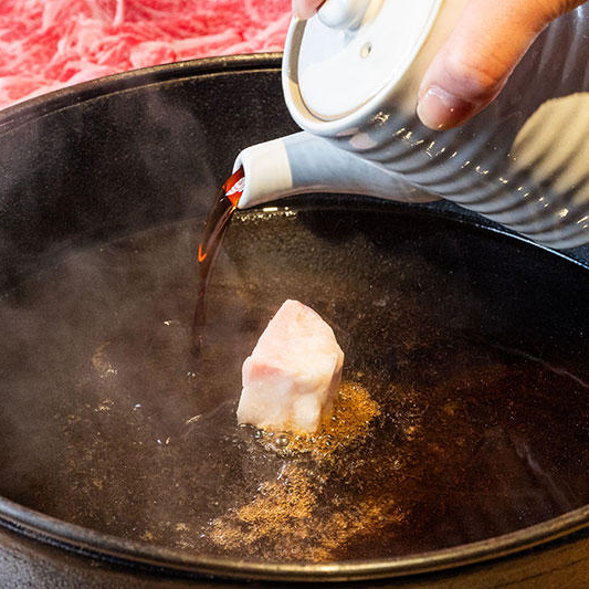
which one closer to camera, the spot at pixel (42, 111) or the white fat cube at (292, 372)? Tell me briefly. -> The white fat cube at (292, 372) is the nearer one.
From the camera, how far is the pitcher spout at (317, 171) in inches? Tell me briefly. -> Roughly 13.6 inches.
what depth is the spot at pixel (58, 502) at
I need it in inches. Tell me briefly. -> It's roughly 12.3 inches from the lens.
